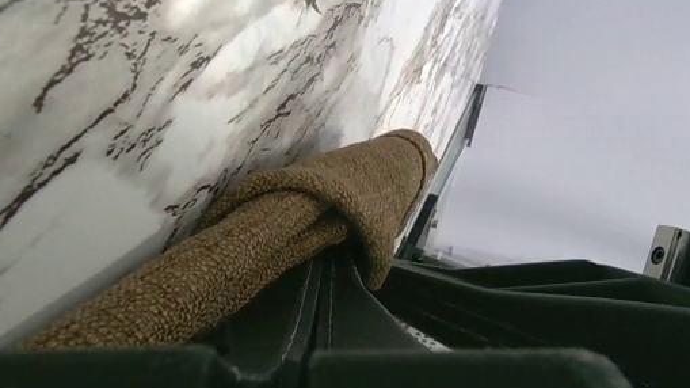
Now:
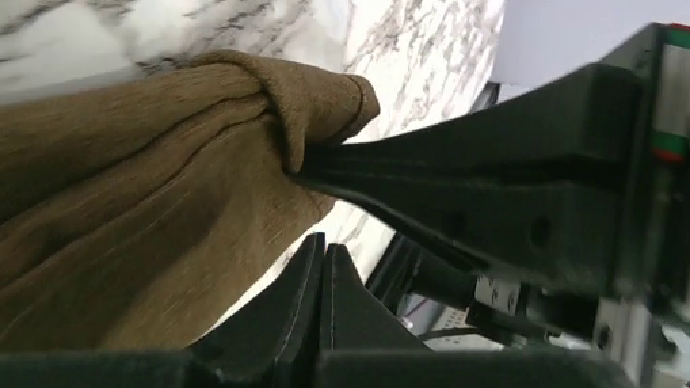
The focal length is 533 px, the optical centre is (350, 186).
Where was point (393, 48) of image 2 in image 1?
[417, 81]
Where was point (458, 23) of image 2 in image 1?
[466, 37]
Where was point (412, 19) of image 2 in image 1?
[435, 45]
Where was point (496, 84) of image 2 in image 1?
[482, 86]
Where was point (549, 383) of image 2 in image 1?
on the gripper
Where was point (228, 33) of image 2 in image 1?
[274, 125]
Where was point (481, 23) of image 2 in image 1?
[481, 31]
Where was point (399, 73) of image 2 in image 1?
[417, 106]
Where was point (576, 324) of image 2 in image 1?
moved
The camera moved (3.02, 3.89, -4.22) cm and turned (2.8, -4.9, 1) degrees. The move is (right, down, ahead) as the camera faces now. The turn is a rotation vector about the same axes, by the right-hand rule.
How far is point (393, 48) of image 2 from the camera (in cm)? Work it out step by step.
In image 1: (417, 81)
Lens distortion: small
With the camera's turn undone = (417, 81) rotated by (-2.8, 4.9, -1) degrees = (462, 105)
Shift in x = 462 - 393 = 69 px
Pixels from centre = 462 - 350 = 112 px
Depth = (focal length * move right - pixels from centre * move ahead) / shift = (533 * 3.02 - 112 * (-4.22)) / 69 = (1609.66 - (-472.64)) / 69 = 2082.3 / 69 = 30.2 cm
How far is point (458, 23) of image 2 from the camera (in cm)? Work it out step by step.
In image 1: (466, 37)
Lens distortion: small
With the camera's turn undone = (466, 37) rotated by (-2.8, 4.9, -1) degrees = (511, 59)
Shift in x = 511 - 458 = 53 px
Pixels from centre = 511 - 350 = 161 px
Depth = (focal length * move right - pixels from centre * move ahead) / shift = (533 * 3.02 - 161 * (-4.22)) / 53 = (1609.66 - (-679.42)) / 53 = 2289.08 / 53 = 43.2 cm
